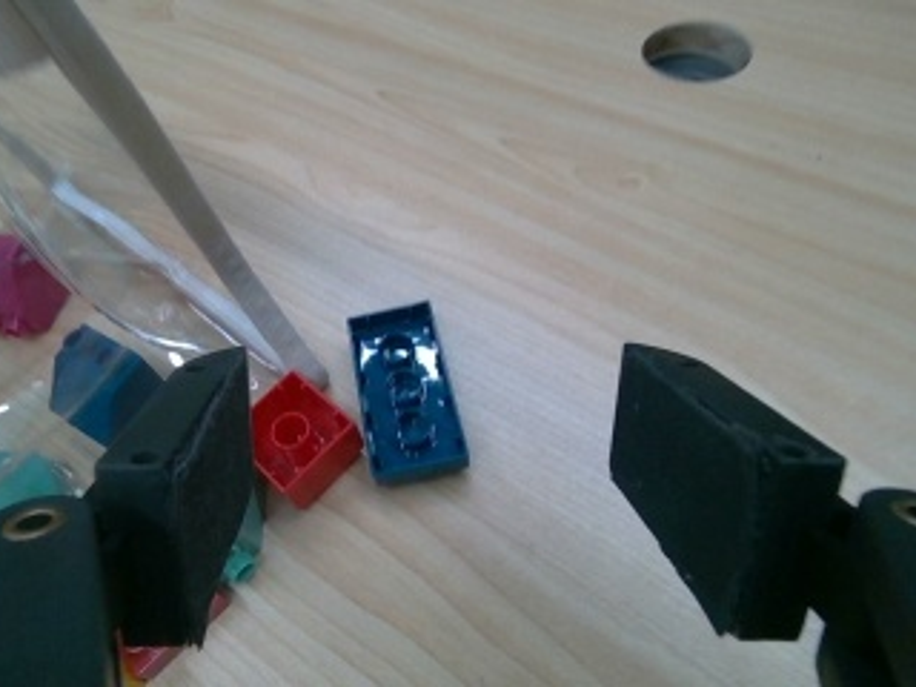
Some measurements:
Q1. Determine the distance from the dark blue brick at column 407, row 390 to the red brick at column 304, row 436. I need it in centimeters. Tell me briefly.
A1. Around 4.1 centimetres.

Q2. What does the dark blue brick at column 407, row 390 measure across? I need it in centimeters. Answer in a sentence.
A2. It measures about 3.1 centimetres.

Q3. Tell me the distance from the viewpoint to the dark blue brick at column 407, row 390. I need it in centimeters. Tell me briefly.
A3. Around 21.7 centimetres.

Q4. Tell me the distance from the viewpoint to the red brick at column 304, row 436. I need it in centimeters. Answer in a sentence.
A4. I'd estimate 19.8 centimetres.

